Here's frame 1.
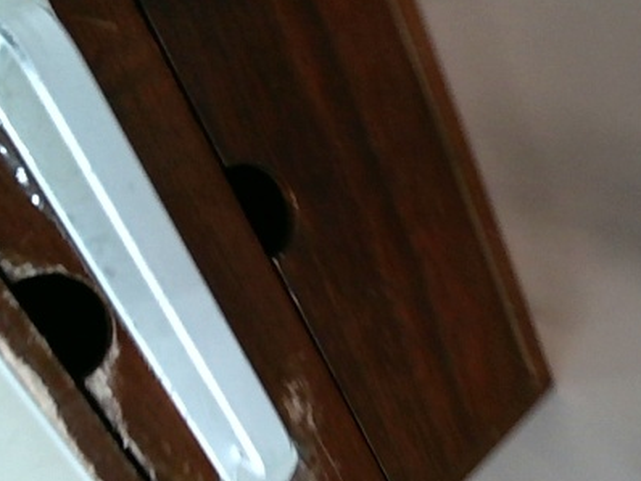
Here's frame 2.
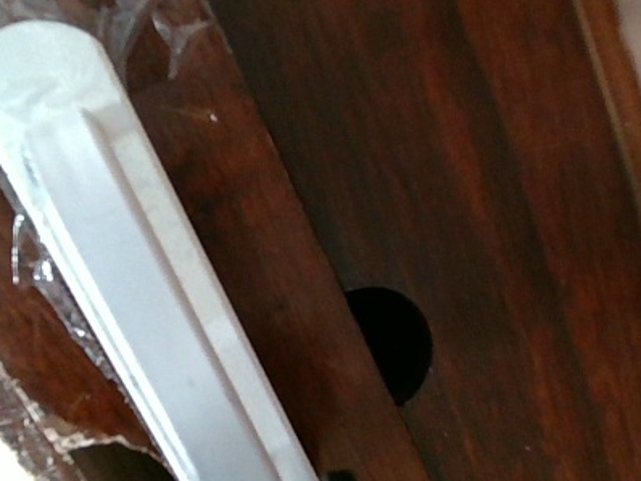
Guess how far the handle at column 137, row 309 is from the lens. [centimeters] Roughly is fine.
11 cm.
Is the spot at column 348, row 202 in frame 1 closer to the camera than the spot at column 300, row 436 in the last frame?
No.
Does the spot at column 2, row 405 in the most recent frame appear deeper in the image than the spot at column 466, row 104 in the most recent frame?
No.
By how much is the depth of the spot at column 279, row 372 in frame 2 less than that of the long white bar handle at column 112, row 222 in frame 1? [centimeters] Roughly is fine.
4 cm.
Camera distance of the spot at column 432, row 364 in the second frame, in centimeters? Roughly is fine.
20 cm.
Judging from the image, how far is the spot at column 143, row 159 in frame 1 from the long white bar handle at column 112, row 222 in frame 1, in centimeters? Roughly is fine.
3 cm.
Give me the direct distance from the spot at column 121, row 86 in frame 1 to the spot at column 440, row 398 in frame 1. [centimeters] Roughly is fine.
20 cm.
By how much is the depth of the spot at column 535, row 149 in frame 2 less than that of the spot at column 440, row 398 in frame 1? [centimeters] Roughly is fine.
10 cm.
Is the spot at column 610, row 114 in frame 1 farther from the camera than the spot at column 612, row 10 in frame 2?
Yes.
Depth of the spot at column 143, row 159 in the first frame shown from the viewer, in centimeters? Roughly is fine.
21 cm.
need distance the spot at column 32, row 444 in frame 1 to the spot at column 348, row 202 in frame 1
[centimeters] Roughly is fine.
15 cm.
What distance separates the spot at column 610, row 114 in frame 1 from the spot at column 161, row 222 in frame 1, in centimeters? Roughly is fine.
17 cm.
